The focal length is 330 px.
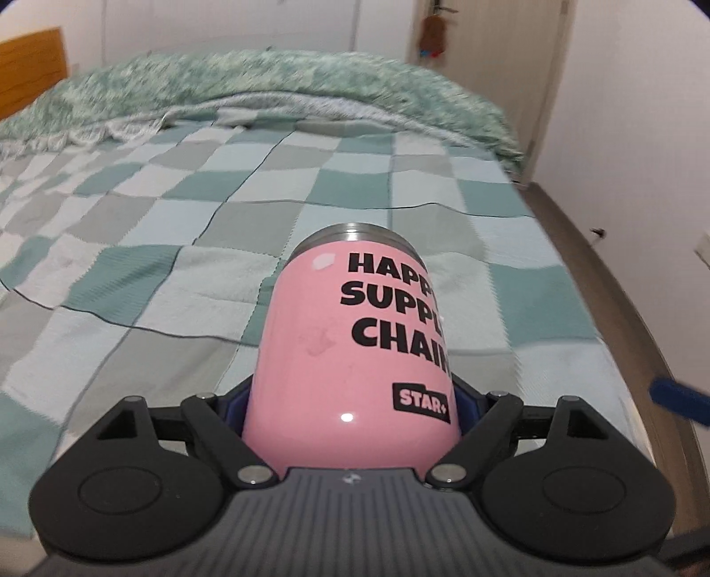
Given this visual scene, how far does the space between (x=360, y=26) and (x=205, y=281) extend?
179.9 centimetres

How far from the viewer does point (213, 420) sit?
0.261 feet

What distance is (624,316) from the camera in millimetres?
1042

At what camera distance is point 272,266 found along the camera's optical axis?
0.285 meters

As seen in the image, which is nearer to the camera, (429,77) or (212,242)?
(212,242)

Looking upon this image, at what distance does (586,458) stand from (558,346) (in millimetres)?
201

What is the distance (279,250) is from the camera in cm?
30.3

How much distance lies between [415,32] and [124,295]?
6.110 ft

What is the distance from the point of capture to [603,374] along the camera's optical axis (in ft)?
0.662

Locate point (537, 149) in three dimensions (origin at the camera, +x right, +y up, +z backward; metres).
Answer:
(1.170, 0.937, -1.723)

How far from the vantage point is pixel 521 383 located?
0.653ft

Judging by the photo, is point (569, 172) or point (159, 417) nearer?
point (159, 417)

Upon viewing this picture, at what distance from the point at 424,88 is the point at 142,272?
2.387ft

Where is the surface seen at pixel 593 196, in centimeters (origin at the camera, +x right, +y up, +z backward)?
(120.0, 50.1, -128.1)

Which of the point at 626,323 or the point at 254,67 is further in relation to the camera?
the point at 626,323

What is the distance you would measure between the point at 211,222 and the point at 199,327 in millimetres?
155

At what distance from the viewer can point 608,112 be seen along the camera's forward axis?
106.9 centimetres

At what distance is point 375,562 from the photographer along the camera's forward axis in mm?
40

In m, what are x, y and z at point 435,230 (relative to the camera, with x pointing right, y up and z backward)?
(0.086, 0.070, -0.334)

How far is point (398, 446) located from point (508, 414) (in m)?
0.033

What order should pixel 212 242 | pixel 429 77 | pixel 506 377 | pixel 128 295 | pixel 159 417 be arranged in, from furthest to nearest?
pixel 429 77 > pixel 212 242 > pixel 128 295 > pixel 506 377 > pixel 159 417

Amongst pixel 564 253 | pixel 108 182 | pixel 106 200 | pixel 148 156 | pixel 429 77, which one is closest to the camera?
pixel 106 200

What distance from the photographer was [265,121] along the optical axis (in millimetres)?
591
